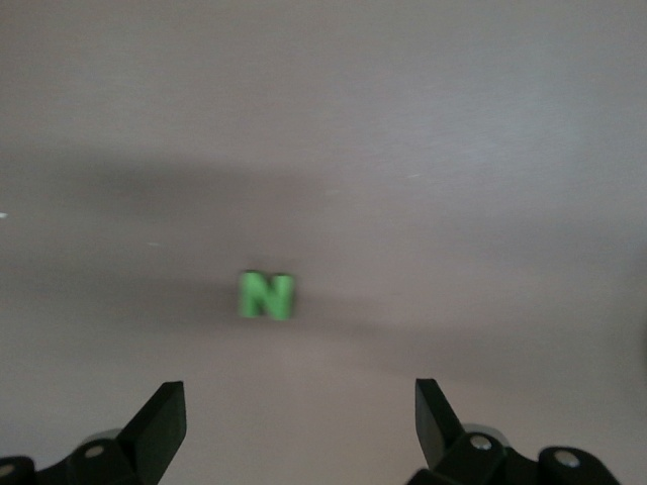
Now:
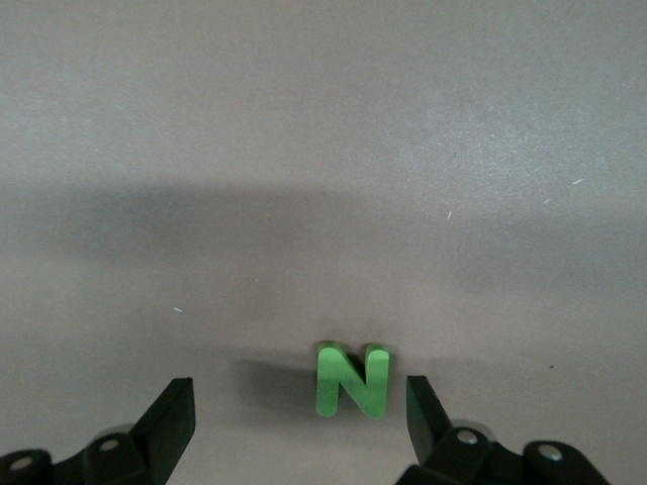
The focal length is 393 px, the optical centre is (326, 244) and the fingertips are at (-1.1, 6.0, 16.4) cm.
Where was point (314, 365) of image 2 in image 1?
[241, 285]
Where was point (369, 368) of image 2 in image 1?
[278, 288]
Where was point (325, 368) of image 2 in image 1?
[247, 286]
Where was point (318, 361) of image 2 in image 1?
[243, 282]
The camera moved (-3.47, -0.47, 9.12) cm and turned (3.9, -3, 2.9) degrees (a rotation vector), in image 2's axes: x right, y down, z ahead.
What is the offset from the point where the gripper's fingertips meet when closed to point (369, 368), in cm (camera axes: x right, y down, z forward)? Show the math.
Same point in image 1: (278, 288)
Lens distortion: small
Corrected for the turn = (278, 288) rotated by (-3.9, 3, -2.9) degrees = (301, 317)
Disparity in x = 301 − 369 = -68 px
Pixels from centre = 301 − 326 = -25 px
Depth = (focal length × move right − pixels from centre × move ahead) / disparity = (393 × (-3.47) − (-25) × 9.12) / (-68) = (-1363.71 − (-228)) / (-68) = -1135.71 / (-68) = 16.7 cm
Right of the camera = (x − centre x) × depth / focal length = (369 − 326) × 16.7 / 393 = 1.8 cm
Down from the camera = (y − centre y) × depth / focal length = (368 − 244) × 16.7 / 393 = 5.3 cm
Offset = (right, down, depth) − fingertips = (1.8, 5.3, 16.7) − (-1.1, 6.0, 16.4) = (2.9, -0.7, 0.3) cm
Between the fingers? maybe
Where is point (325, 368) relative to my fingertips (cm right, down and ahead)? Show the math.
Same point in image 1: (247, 286)
Lens distortion: small
Corrected for the turn = (247, 286) rotated by (-3.9, 3, -2.9) degrees = (270, 316)
Disparity in x = 270 − 325 = -55 px
Pixels from centre = 270 − 326 = -56 px
Depth = (focal length × move right − pixels from centre × move ahead) / disparity = (393 × (-3.47) − (-56) × 9.12) / (-55) = (-1363.71 − (-510.72)) / (-55) = -852.99 / (-55) = 15.5 cm
Right of the camera = (x − centre x) × depth / focal length = (325 − 326) × 15.5 / 393 = 0.0 cm
Down from the camera = (y − centre y) × depth / focal length = (368 − 244) × 15.5 / 393 = 4.9 cm
Offset = (right, down, depth) − fingertips = (0.0, 4.9, 15.5) − (-1.1, 6.0, 16.4) = (1.1, -1.1, -0.9) cm
Between the fingers? maybe
